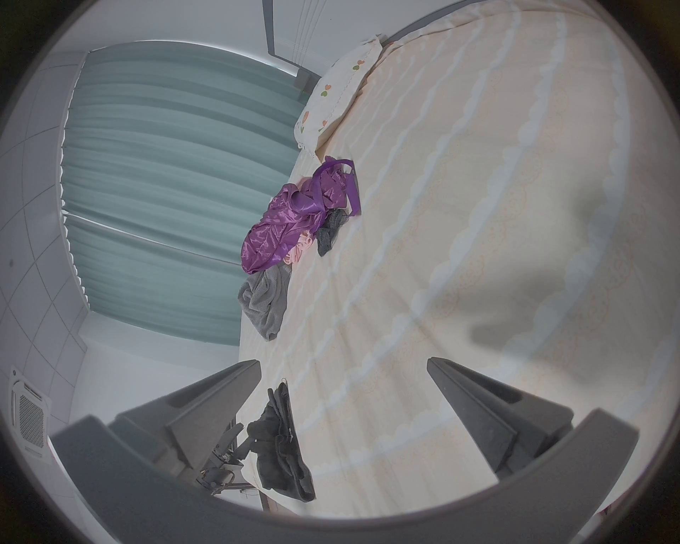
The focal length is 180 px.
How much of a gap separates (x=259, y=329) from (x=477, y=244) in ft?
1.56

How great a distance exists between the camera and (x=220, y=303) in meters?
1.97

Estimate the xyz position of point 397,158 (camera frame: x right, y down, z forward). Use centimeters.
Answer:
(7.5, -14.7, 20.8)

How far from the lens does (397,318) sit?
0.16m

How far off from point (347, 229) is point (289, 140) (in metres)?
1.39

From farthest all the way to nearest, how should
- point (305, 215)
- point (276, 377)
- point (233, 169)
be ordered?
1. point (233, 169)
2. point (276, 377)
3. point (305, 215)

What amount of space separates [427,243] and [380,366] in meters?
0.12

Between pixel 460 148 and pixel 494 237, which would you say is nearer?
pixel 494 237

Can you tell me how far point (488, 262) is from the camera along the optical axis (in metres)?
0.10

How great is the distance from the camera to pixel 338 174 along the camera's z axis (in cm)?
32.6

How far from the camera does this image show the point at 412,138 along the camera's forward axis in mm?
191

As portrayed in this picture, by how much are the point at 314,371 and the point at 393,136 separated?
372mm

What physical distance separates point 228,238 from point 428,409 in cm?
184.3

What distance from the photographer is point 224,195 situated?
129.0 cm

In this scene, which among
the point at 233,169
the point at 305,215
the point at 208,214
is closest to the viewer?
the point at 305,215

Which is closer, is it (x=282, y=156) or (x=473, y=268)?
(x=473, y=268)

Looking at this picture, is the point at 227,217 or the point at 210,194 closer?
the point at 210,194

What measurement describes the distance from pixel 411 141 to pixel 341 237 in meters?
0.17

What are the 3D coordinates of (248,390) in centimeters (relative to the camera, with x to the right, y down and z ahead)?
(-4.5, 5.9, 7.6)

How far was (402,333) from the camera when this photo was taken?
15.3cm

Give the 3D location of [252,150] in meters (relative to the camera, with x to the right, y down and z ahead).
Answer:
(-0.664, -0.933, 1.161)

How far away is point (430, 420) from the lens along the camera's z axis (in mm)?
107

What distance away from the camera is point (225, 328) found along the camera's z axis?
2.26 m
